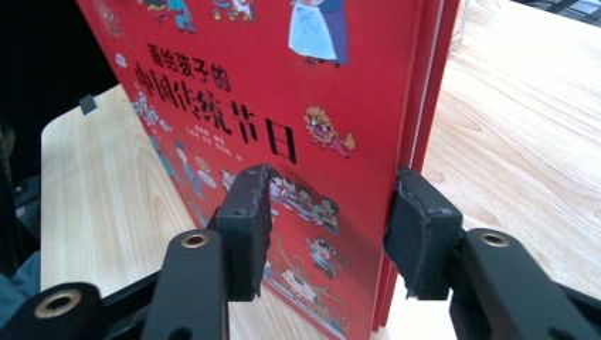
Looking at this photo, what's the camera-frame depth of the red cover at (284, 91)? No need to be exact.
8 centimetres
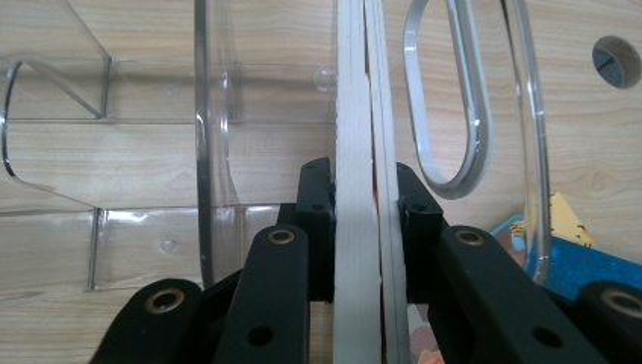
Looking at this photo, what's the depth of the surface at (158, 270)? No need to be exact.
19 centimetres
